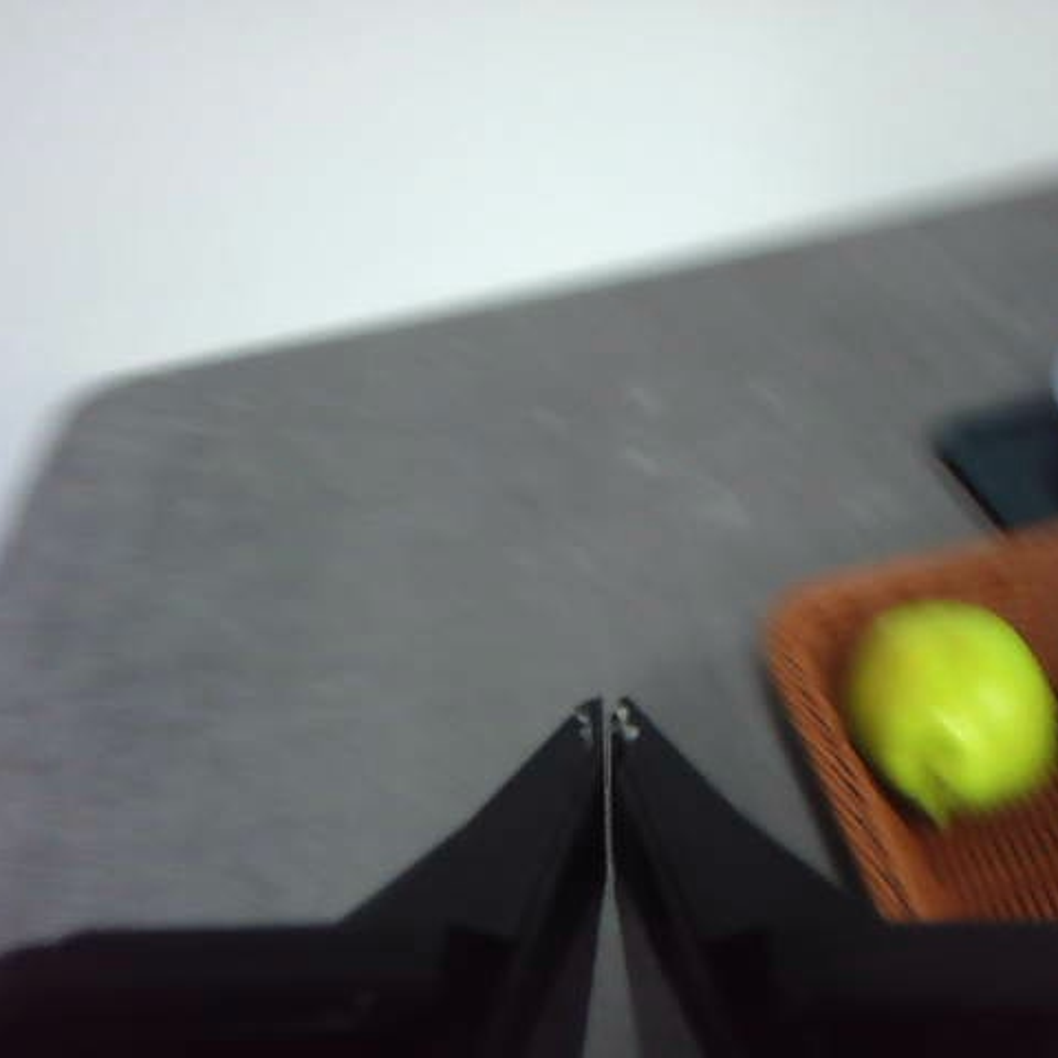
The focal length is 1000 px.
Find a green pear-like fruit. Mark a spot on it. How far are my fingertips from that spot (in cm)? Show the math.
Where the fingertips would meet: at (606, 732), depth ≈ 13.3 cm
Green pear-like fruit: at (951, 704), depth ≈ 34.4 cm
Ahead = object depth − fingertip depth = 34.4 − 13.3 = 21.1 cm
Right of the fingertips ≈ 11.8 cm
Down from the fingertips ≈ 3.3 cm
Distance = √(ahead² + right² + down²) = √(21.1² + 11.8² + 3.3²) = 24.4 cm
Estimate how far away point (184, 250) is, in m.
0.75
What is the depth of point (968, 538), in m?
0.53
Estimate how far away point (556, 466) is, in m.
0.64
